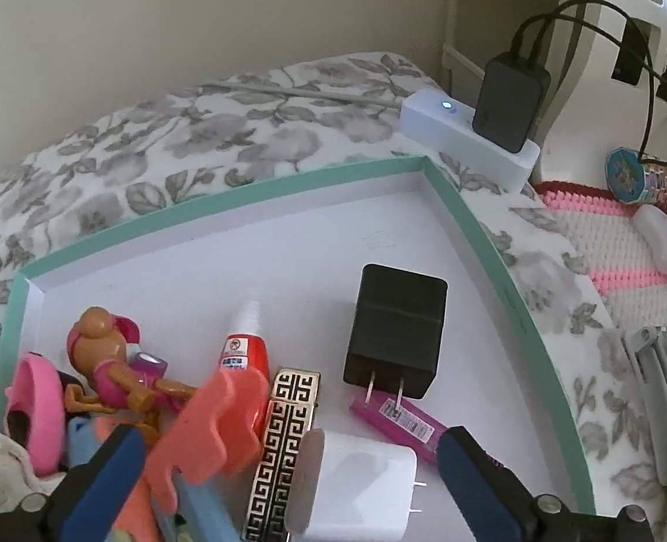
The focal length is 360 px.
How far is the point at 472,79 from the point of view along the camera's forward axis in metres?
0.400

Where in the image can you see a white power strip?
(427, 117)

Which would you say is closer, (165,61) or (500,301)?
(500,301)

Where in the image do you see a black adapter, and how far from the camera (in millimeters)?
(509,99), 206 millimeters

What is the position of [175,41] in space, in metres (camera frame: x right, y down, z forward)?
(-0.176, -0.288, 0.339)

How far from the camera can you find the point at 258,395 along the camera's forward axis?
0.131 meters

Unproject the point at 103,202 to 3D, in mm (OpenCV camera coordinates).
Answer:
(-180, -61, 241)

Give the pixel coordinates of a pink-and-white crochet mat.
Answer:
(602, 239)

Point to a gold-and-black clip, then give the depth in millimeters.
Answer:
(282, 455), 133 millimeters

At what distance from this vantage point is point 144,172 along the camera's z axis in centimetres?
26.9

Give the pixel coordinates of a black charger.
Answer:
(398, 333)

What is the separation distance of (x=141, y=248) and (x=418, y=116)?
0.230 m

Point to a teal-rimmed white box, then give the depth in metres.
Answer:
(223,196), 0.205 metres

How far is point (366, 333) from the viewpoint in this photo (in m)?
0.145

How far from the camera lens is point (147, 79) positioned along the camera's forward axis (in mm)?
360

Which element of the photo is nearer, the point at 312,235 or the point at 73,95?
the point at 312,235

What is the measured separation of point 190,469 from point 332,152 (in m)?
0.237

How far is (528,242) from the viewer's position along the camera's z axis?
225mm

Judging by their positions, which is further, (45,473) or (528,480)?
(528,480)

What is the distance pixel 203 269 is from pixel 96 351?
84 mm

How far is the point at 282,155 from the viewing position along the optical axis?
268mm

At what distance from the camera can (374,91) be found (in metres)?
0.335

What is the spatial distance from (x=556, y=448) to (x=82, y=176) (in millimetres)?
419
